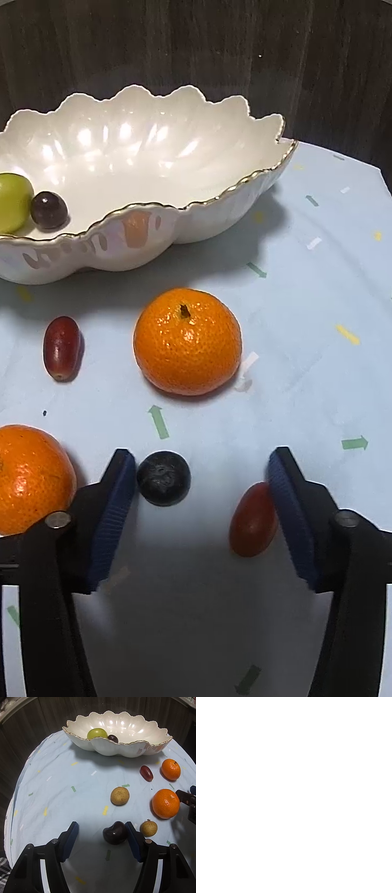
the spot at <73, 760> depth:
19.4 cm
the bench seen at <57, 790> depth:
15.5 cm
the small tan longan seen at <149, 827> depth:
9.8 cm
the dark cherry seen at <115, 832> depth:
9.6 cm
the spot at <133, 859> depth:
9.2 cm
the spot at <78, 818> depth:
12.8 cm
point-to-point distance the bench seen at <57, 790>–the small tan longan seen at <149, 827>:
15.7 cm
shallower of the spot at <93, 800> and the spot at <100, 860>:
the spot at <100, 860>
